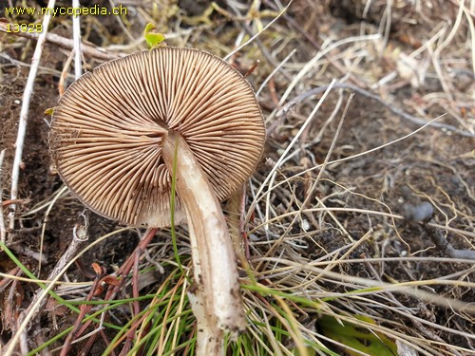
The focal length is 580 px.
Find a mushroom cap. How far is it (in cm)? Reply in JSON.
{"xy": [139, 124], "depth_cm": 11.2}
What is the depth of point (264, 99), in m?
0.14
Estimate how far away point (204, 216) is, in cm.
10.7
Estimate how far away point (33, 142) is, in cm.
12.7
